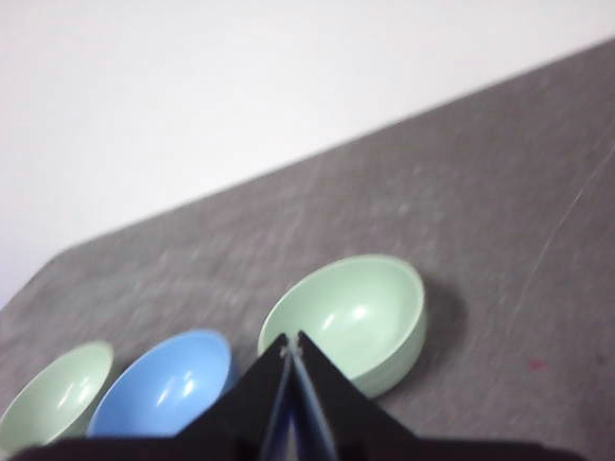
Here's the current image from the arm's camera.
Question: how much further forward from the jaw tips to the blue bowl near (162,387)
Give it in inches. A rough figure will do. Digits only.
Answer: 10

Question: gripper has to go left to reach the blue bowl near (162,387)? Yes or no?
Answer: Yes.

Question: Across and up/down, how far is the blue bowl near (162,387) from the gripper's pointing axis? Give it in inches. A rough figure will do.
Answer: left 5, then down 8

